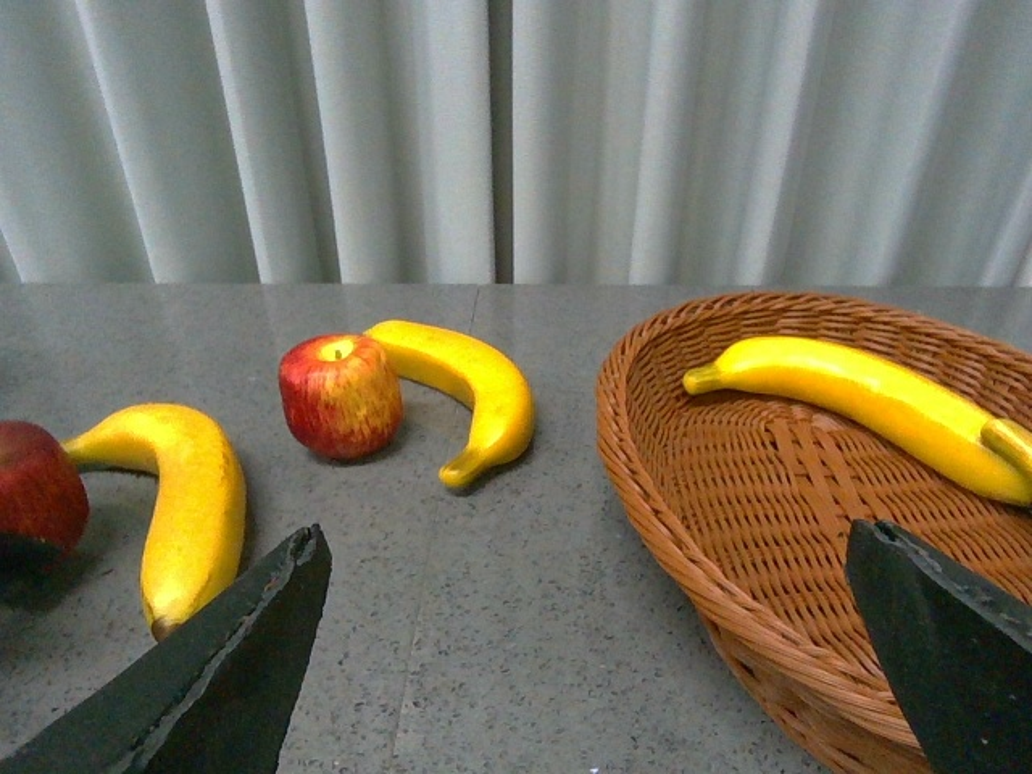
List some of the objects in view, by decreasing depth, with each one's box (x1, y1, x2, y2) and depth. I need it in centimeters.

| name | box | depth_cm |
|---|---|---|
| white curtain | [0, 0, 1032, 285] | 61.7 |
| yellow banana | [366, 319, 535, 489] | 41.4 |
| red apple | [279, 334, 403, 461] | 35.4 |
| yellow banana | [682, 335, 1032, 505] | 34.0 |
| brown wicker basket | [597, 292, 1032, 772] | 33.1 |
| red apple | [0, 421, 89, 569] | 27.6 |
| yellow banana | [63, 403, 245, 640] | 27.0 |

